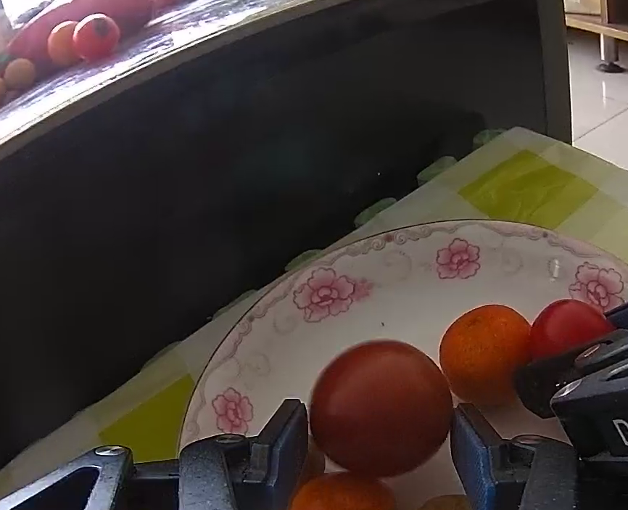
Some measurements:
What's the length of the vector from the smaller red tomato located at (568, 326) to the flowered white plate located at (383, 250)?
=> Just about 10cm.
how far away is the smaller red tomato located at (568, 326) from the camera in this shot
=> 16cm or so.
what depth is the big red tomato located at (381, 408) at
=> Around 14cm.
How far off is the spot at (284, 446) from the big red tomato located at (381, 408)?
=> That's roughly 3cm.
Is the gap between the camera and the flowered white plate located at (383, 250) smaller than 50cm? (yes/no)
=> Yes
